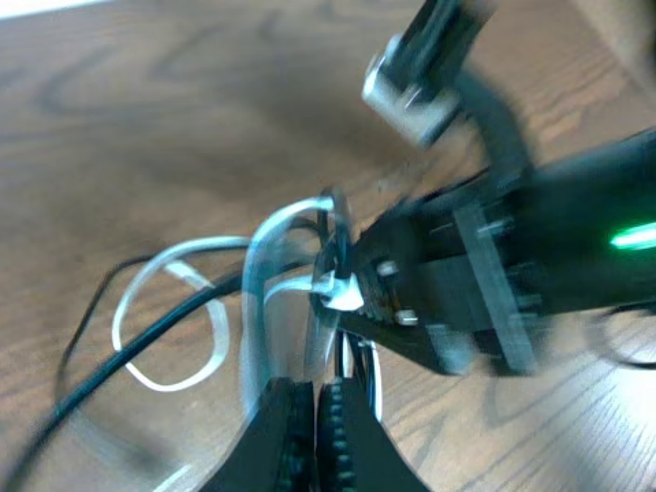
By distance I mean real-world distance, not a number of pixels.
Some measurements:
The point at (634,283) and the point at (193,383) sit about 31 cm from each other.
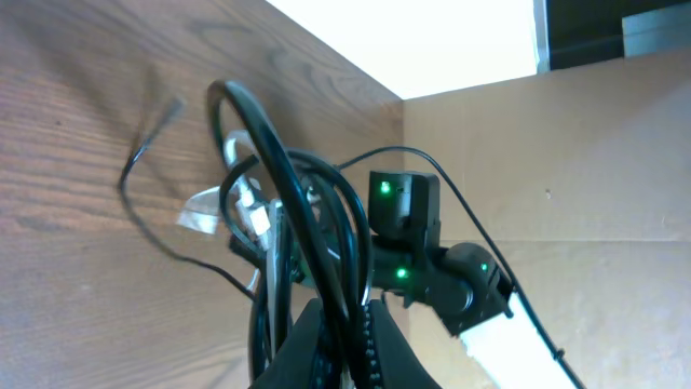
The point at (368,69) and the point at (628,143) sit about 60 cm from each other.
